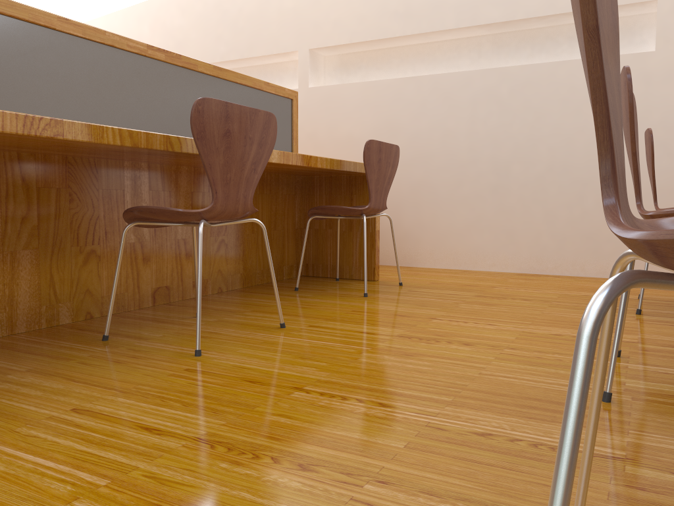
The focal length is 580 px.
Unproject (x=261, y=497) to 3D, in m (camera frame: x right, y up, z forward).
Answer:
(-0.10, -0.34, 0.81)

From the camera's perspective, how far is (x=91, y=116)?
206cm

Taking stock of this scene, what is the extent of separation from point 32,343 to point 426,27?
2.93 meters

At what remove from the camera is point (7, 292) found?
177 cm

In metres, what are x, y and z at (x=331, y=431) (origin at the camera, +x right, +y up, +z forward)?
(-0.01, -0.32, 1.04)

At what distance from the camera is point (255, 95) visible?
2.90 metres

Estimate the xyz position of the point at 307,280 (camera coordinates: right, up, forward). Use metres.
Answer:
(-0.16, -0.15, 3.10)

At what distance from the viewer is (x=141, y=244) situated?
88.0 inches

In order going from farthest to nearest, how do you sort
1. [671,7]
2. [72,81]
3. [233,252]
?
[671,7]
[233,252]
[72,81]

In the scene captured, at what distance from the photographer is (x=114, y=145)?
1567 millimetres

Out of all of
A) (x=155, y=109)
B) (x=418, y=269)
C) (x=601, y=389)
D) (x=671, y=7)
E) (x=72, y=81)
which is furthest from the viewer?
(x=418, y=269)

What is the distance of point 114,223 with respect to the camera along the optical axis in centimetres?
212

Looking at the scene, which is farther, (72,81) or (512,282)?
(512,282)

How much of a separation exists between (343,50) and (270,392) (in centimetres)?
329

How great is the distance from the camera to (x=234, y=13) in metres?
4.30

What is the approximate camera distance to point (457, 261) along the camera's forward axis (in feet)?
11.9

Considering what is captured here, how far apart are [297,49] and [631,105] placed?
127 inches

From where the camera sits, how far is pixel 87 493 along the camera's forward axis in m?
0.82

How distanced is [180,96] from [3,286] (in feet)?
3.54

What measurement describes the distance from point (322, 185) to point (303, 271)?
0.49m

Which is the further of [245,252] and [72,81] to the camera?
[245,252]

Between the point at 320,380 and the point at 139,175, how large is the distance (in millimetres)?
1265

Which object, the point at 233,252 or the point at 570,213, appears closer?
the point at 233,252
